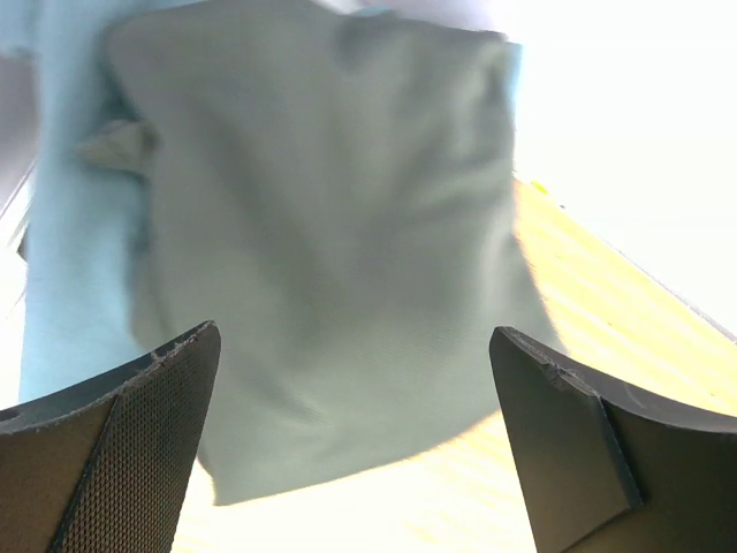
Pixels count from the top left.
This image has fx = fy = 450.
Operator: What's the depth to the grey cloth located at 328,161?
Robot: 18.3 cm
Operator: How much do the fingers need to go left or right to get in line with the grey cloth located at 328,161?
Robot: left: 1.3 cm
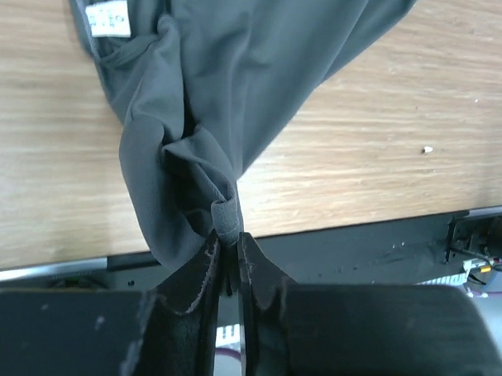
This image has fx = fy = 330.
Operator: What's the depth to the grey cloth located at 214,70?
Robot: 29.4 cm
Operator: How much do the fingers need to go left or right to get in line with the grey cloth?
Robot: left: 1.6 cm
